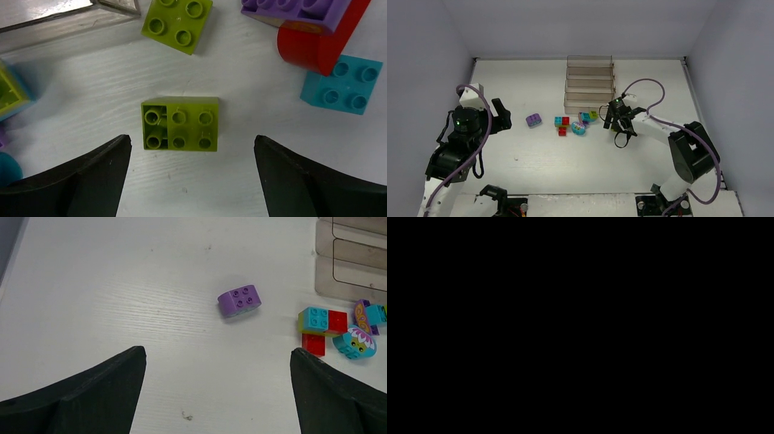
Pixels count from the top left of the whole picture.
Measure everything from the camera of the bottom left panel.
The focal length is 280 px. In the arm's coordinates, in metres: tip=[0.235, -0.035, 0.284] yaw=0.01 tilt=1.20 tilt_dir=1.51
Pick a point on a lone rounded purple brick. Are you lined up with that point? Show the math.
Lone rounded purple brick: at (240, 300)
Spot straight below the gripper: (186, 388)
Error right in the image ≈ 0.070 m
Error up in the image ≈ 0.126 m
Image right, in the arm's axes = (cos(yaw), sin(yaw)) = (cos(0.01), sin(0.01)) = (1.000, 0.010)
Image up, in the arm's axes = (-sin(yaw), cos(yaw)) = (-0.010, 1.000)
Move = error right × image right + error up × image up = 0.070 × (1.000, 0.010) + 0.126 × (-0.010, 1.000) = (0.069, 0.127) m
Target = tip + move = (0.235, -0.035) + (0.069, 0.127) = (0.304, 0.092) m
Distance to move = √(0.069² + 0.127²) = 0.145 m
Lined up (within 0.02 m)? 0.145 ≥ 0.02, so no
